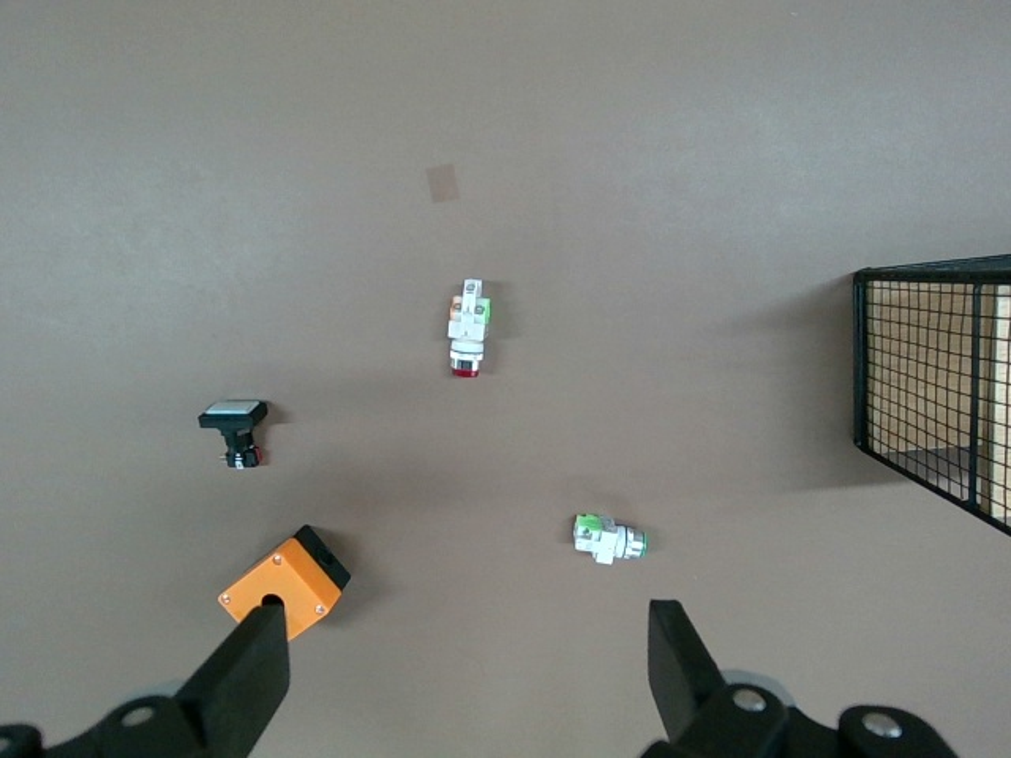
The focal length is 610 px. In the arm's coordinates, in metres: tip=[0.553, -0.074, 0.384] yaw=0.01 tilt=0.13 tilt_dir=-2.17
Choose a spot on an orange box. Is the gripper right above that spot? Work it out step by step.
Orange box: pixel (283, 581)
Going straight down, the gripper lands at: (532, 367)
Error right in the picture ≈ -0.217 m
Error up in the picture ≈ -0.175 m
Picture right, in the arm's axes = (cos(yaw), sin(yaw)) = (cos(0.01), sin(0.01)) = (1.000, 0.010)
Picture up, in the arm's axes = (-sin(yaw), cos(yaw)) = (-0.010, 1.000)
Move = error right × picture right + error up × picture up = -0.217 × (1.000, 0.010) + (-0.175) × (-0.010, 1.000) = (-0.215, -0.177) m
New position = tip + move = (0.553, -0.074) + (-0.215, -0.177) = (0.338, -0.251) m
Distance to move = √((-0.215)² + (-0.177)²) = 0.278 m
Lined up (within 0.02 m)? 0.278 ≥ 0.02, so no
